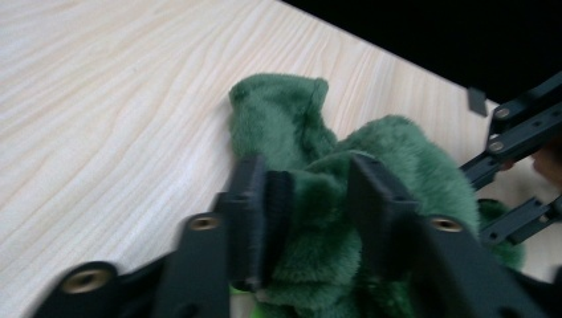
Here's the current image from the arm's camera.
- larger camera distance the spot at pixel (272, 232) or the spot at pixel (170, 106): spot at pixel (170, 106)
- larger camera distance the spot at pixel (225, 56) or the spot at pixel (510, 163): spot at pixel (225, 56)
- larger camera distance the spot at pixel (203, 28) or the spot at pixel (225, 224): spot at pixel (203, 28)
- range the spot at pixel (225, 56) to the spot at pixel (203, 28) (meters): 0.046
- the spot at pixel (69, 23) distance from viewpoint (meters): 0.244
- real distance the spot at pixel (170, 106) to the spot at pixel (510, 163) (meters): 0.236
